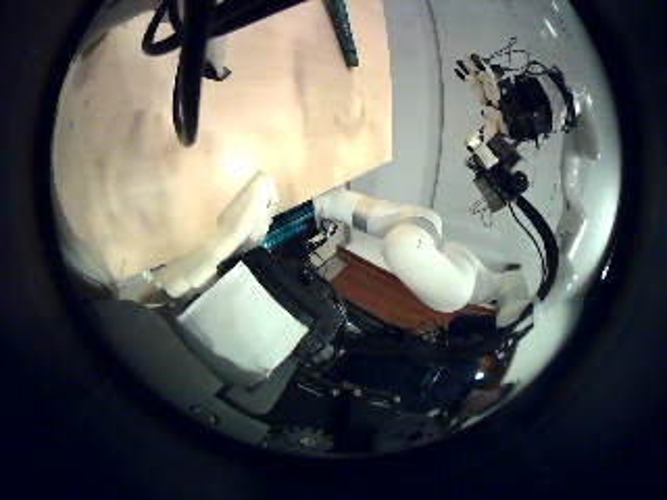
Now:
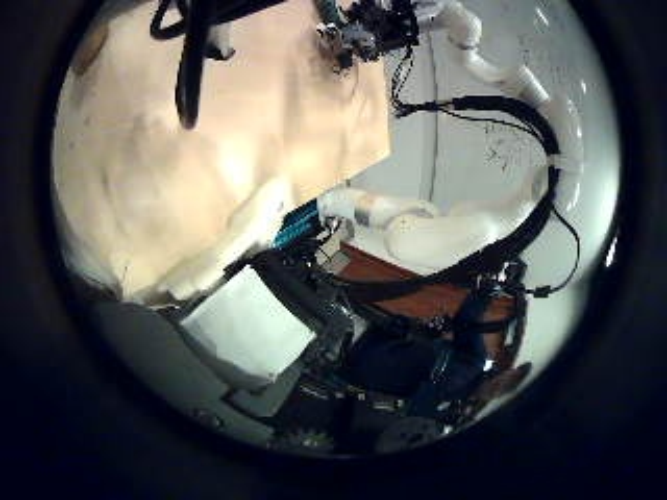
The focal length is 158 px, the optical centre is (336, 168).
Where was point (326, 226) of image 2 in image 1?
[322, 228]
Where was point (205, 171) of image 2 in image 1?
[198, 162]
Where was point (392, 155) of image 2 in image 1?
[395, 159]
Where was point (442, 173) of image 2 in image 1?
[445, 181]
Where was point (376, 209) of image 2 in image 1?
[375, 214]
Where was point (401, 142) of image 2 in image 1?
[404, 147]
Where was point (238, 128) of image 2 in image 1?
[236, 119]
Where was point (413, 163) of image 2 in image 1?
[416, 169]
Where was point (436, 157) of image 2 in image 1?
[439, 164]
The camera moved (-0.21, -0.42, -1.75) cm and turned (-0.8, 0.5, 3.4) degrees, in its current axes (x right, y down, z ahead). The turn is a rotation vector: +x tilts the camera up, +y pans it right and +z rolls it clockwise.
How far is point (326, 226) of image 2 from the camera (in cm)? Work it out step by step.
In image 1: (322, 228)
Lens distortion: small
Corrected for the turn = (322, 228) rotated by (0.8, -0.5, -3.4) degrees = (324, 226)
Shift in x = 324 - 326 = -2 px, too small to triangulate
Depth: about 49.4 cm
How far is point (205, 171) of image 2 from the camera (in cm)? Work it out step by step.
In image 1: (198, 162)
Lens distortion: too large to triangulate
Depth: about 20.9 cm
